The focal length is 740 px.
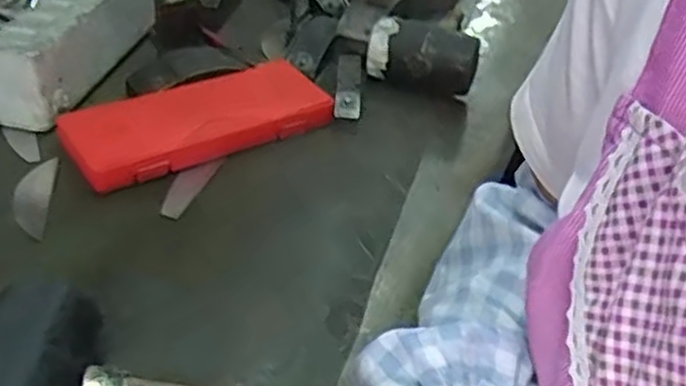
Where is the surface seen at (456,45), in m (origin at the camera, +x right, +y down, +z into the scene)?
(0.123, -0.159, 0.800)

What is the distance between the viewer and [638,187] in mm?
254

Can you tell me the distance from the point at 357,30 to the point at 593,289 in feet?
2.169

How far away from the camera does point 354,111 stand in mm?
778

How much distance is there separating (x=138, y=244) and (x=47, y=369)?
190mm

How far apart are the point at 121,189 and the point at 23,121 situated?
0.135m

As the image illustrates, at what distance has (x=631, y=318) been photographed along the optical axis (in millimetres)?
236

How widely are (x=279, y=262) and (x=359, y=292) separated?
70 millimetres

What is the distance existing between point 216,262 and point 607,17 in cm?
38.5

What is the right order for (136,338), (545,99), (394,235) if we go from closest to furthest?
(545,99)
(136,338)
(394,235)

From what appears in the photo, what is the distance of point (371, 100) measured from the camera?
31.67 inches

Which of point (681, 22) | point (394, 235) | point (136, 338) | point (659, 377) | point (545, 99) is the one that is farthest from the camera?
point (394, 235)

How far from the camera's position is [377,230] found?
0.657 meters

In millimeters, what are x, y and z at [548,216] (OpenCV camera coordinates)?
(111, 13, 400)

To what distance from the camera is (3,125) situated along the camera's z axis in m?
0.710

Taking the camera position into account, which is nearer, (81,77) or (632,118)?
(632,118)

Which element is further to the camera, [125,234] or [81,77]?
[81,77]

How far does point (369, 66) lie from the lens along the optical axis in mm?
836

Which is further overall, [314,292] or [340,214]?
[340,214]

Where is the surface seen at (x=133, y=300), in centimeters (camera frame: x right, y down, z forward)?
(-15.2, 7.8, 53.4)

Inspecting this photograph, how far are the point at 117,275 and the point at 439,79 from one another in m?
0.419

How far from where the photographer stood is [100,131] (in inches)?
26.44

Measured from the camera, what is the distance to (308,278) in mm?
593
